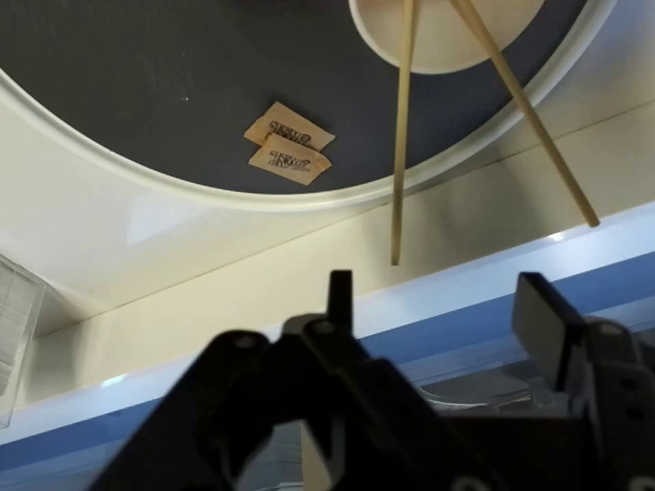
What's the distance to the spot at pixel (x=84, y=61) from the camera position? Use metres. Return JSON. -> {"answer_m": 0.36}
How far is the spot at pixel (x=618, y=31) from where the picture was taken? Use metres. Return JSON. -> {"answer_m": 0.39}
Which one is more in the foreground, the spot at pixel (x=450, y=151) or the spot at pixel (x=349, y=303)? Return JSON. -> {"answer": "spot at pixel (x=349, y=303)"}
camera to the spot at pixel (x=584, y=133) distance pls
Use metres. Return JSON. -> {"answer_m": 0.48}
